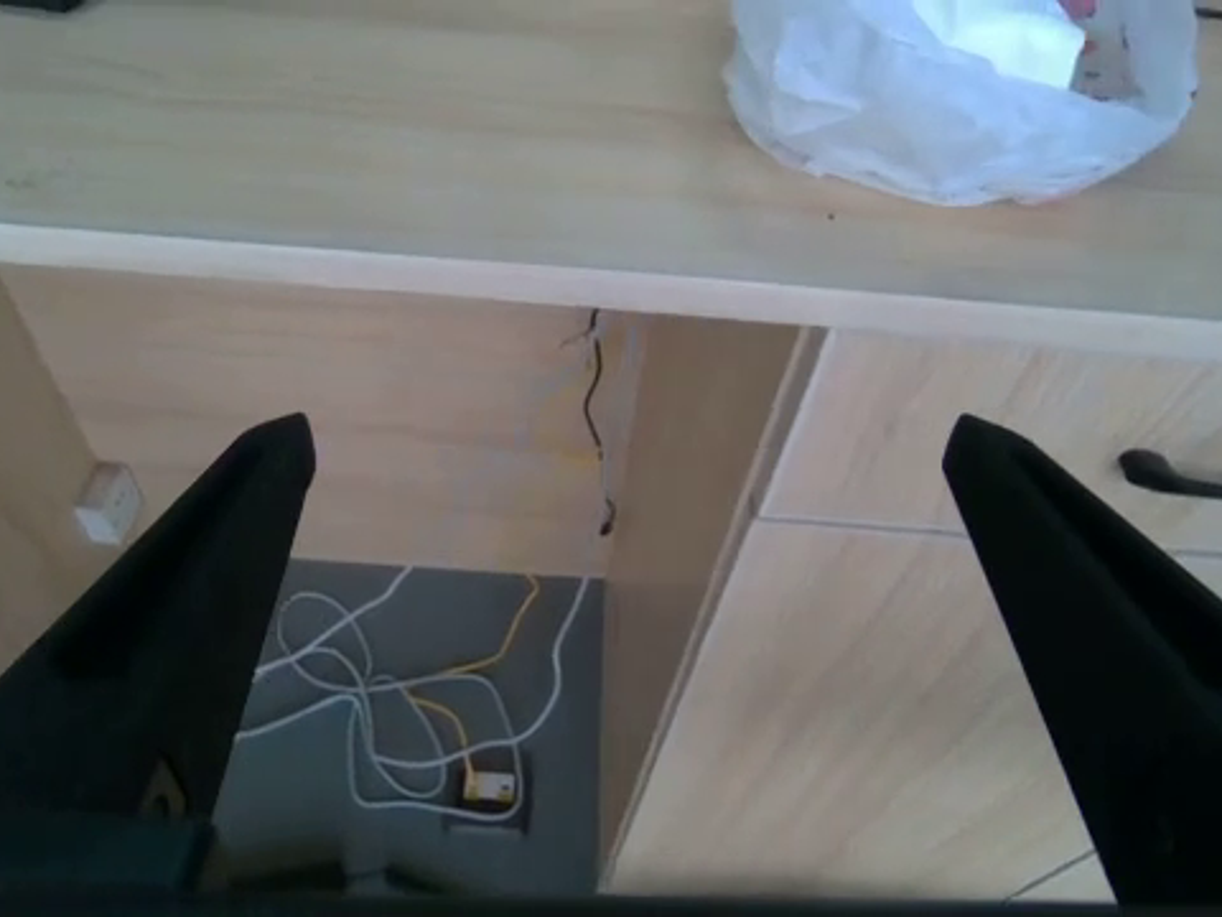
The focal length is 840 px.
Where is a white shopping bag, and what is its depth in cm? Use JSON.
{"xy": [884, 110], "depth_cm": 31.0}
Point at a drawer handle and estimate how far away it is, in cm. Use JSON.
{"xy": [1149, 472], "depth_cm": 38.4}
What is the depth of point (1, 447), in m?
0.91
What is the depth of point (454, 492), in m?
1.14
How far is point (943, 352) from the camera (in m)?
0.34
